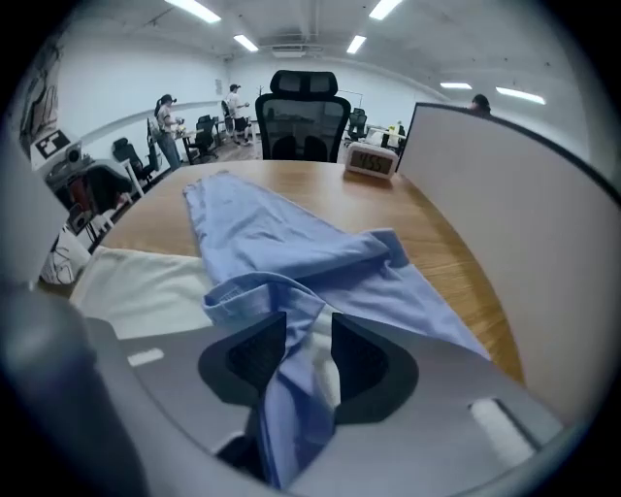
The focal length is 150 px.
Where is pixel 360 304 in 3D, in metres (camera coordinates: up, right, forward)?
(-0.059, 0.048, 0.131)

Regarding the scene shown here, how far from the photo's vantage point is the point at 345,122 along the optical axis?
2.225 feet

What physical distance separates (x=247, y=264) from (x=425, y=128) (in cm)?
53.1

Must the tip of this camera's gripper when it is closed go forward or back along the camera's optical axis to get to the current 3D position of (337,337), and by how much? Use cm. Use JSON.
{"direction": "back", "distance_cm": 2.2}

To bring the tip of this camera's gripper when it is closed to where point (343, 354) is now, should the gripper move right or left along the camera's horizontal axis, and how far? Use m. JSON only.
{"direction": "right", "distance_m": 0.027}

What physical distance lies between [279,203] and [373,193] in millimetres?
201

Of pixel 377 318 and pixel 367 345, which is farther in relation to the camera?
pixel 377 318

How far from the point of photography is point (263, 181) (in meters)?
0.305

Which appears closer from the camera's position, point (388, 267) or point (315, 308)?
point (315, 308)

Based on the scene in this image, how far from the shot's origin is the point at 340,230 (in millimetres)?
206

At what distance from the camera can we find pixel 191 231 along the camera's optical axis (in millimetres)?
190

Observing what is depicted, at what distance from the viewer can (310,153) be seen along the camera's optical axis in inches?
30.88

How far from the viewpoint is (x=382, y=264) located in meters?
0.160

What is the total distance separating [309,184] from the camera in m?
0.301

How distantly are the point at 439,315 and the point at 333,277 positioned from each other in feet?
0.419

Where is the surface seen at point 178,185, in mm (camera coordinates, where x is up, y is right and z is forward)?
(151, -352, 297)

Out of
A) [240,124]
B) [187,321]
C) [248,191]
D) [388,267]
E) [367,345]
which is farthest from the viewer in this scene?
[240,124]

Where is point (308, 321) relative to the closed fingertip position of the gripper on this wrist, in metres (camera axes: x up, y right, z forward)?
(-0.013, 0.005, 0.008)

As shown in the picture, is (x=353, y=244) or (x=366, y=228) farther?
(x=366, y=228)

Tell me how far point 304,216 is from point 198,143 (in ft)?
12.621

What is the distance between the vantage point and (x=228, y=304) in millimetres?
108

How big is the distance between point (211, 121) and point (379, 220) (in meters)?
4.257

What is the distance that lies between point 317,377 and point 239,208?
0.248 metres

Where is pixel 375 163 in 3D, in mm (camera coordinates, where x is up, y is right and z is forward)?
(209, 170, 343)

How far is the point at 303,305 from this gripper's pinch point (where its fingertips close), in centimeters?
1.4

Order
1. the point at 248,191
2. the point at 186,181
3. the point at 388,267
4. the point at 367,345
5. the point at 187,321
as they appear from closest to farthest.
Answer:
1. the point at 367,345
2. the point at 187,321
3. the point at 388,267
4. the point at 248,191
5. the point at 186,181

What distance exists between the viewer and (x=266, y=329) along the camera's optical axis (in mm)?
74
